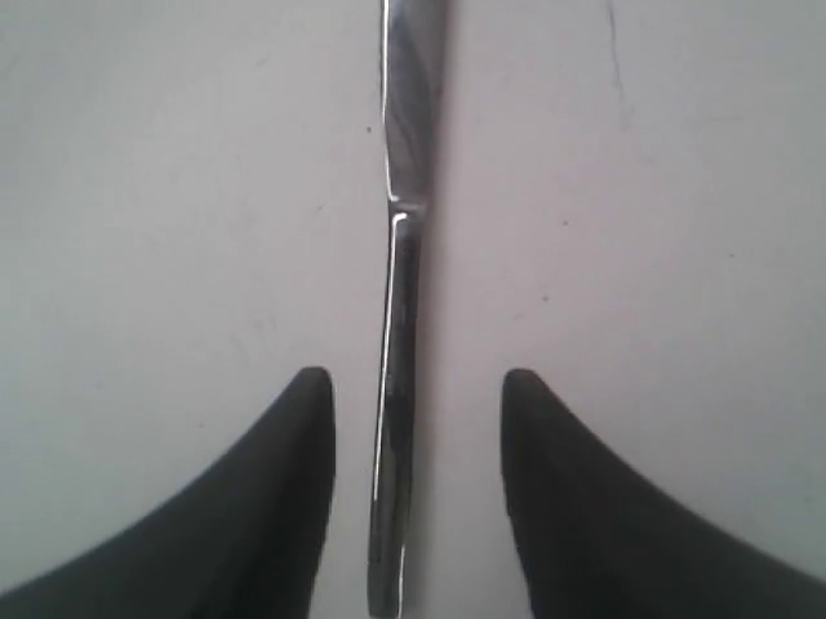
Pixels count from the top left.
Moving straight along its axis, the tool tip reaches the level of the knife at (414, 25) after 4 inches.
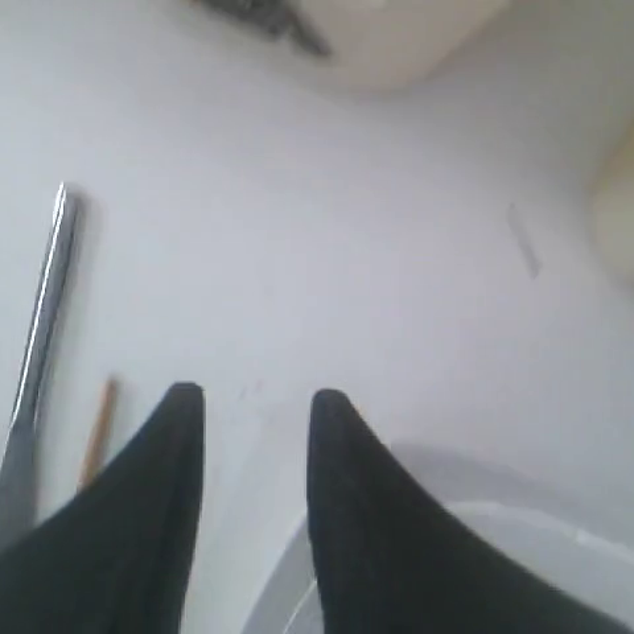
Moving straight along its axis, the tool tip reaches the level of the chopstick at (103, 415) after 6 inches.
